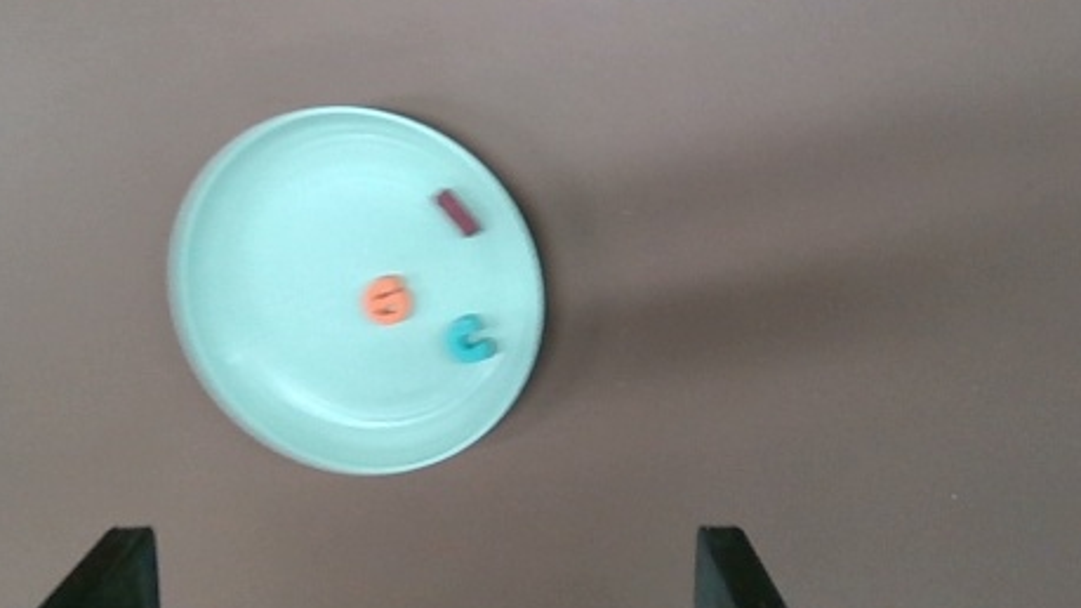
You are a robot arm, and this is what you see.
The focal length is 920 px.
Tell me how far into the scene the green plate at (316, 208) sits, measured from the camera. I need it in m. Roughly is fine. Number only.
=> 0.48
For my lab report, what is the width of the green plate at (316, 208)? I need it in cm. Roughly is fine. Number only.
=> 20
